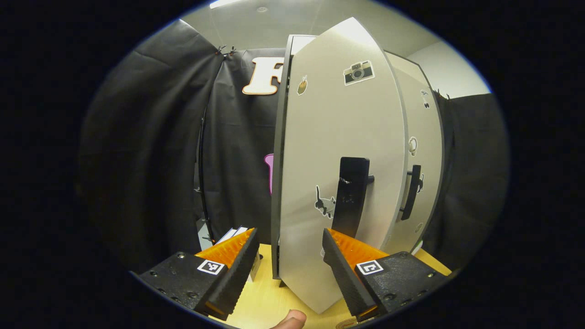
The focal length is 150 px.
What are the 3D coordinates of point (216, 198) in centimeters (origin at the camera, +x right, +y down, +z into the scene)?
(-37.1, 17.6, 64.1)

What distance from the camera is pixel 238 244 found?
0.105 m

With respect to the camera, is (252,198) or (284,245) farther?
(252,198)

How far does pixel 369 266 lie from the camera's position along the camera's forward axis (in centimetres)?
6.2

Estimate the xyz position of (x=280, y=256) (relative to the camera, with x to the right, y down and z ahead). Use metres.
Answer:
(-0.031, 0.288, 0.345)

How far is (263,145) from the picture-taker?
63.4cm

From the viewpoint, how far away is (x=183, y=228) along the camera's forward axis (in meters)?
0.505

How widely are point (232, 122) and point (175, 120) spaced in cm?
27.9

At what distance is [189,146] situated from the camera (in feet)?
1.795

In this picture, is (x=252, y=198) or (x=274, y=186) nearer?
(x=274, y=186)

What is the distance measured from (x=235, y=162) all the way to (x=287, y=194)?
432 millimetres

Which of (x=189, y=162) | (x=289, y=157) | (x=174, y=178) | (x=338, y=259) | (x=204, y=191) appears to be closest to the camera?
(x=338, y=259)

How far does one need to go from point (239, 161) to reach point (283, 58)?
2.206 feet

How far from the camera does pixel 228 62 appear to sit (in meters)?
0.591

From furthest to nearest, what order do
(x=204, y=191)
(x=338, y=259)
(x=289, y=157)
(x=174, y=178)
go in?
(x=204, y=191) → (x=174, y=178) → (x=289, y=157) → (x=338, y=259)

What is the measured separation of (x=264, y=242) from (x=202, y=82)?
101.7cm

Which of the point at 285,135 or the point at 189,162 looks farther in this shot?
the point at 189,162

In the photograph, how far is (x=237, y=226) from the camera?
26.41 inches

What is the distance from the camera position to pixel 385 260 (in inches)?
2.45

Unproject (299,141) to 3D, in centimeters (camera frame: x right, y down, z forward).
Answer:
(1.4, -5.4, 26.4)

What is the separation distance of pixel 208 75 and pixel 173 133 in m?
0.399

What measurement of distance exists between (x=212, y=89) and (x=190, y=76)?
170 mm

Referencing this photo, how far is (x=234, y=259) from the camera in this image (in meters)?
0.081
